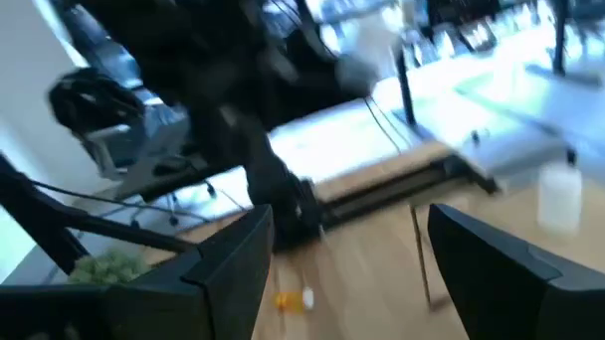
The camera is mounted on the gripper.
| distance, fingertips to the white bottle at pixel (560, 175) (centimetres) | 27.9 |
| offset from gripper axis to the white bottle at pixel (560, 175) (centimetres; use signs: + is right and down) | [20.7, 6.1] |
